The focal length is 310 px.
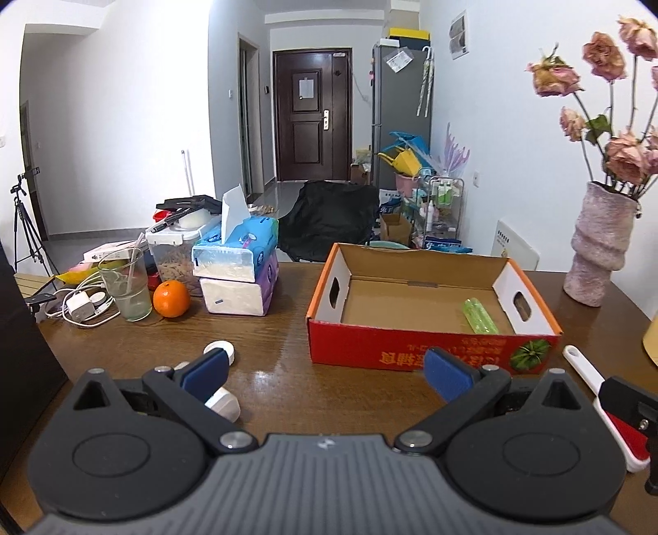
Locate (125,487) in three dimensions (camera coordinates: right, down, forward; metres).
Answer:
(-0.037, 0.039, 0.037)

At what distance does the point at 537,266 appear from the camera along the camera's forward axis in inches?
41.00

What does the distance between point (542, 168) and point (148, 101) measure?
9.825ft

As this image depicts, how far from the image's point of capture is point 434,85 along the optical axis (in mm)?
2334

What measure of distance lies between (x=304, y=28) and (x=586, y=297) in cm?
472.5

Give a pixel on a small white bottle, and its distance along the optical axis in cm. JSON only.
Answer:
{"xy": [222, 404], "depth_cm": 27.5}

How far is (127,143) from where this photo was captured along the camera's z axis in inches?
91.73

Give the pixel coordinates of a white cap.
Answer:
(229, 349)

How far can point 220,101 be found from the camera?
243.4 centimetres

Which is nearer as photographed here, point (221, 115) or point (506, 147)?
point (506, 147)

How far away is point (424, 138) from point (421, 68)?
71.1cm

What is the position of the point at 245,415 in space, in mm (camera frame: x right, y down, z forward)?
(-90, 155, 306)

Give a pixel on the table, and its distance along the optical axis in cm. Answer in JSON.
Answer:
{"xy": [280, 329], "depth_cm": 44.1}

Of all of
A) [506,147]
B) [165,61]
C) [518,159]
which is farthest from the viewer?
[165,61]

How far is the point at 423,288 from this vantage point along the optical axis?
53.5 cm

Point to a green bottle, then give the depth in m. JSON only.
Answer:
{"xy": [479, 316], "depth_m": 0.417}

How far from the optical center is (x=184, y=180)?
2.51 meters

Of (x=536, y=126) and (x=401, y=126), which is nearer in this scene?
(x=536, y=126)

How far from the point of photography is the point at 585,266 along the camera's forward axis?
452mm

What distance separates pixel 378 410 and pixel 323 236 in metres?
1.41

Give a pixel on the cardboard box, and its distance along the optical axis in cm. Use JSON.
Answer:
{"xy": [411, 350], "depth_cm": 34.2}

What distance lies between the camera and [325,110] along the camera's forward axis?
160.49 inches
